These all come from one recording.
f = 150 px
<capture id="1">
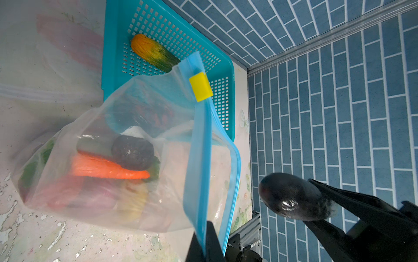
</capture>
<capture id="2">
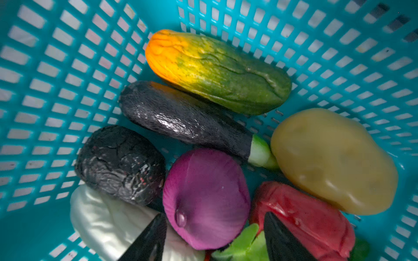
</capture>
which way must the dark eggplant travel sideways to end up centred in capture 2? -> Right.
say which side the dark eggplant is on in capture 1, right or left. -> Right.
